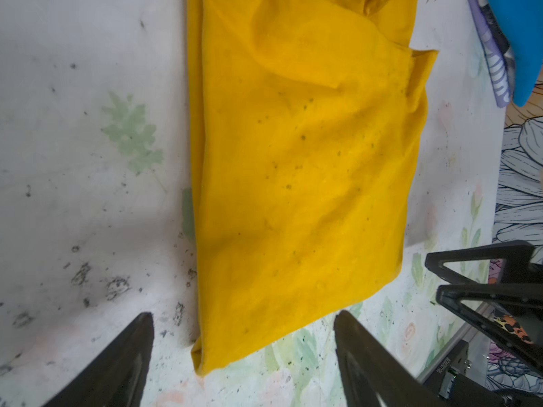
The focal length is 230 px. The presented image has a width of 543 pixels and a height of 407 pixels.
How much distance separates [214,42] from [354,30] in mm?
93

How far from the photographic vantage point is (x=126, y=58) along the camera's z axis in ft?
0.31

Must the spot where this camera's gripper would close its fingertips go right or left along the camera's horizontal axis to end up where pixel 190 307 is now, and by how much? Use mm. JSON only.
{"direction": "left", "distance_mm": 35}

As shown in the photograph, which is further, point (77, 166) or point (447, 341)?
point (447, 341)

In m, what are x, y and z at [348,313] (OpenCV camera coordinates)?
(0.029, 0.039, 0.093)

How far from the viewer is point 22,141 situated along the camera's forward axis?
0.08m

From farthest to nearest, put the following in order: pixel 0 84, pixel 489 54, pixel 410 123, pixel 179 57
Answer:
1. pixel 489 54
2. pixel 410 123
3. pixel 179 57
4. pixel 0 84

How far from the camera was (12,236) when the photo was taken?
7.8cm

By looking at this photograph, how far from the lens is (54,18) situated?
0.08 m

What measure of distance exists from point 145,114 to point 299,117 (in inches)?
3.17

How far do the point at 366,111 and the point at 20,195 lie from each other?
0.637 feet

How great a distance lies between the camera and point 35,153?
0.259 feet

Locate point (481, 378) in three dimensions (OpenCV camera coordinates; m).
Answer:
(0.469, 0.369, 0.591)

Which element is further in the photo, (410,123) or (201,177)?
(410,123)

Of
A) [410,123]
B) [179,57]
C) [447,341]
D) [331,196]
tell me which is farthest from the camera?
[447,341]

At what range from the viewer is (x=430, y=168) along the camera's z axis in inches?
12.02

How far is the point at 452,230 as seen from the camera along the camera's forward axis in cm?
37.8

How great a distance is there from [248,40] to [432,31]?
0.865 ft

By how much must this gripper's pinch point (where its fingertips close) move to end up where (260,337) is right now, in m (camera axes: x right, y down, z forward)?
(0.004, 0.025, 0.041)

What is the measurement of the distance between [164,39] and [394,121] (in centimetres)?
17.1

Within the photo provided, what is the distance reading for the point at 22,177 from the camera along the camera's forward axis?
78mm

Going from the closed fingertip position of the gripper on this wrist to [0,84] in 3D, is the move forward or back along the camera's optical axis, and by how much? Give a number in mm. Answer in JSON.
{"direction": "back", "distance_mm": 24}

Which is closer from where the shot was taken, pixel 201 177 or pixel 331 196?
pixel 201 177

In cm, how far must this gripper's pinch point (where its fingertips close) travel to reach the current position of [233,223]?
4.7

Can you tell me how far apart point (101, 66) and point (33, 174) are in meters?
0.05

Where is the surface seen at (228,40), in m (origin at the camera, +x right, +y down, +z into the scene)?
(-0.022, -0.076, 0.109)

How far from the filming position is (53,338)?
9.0cm
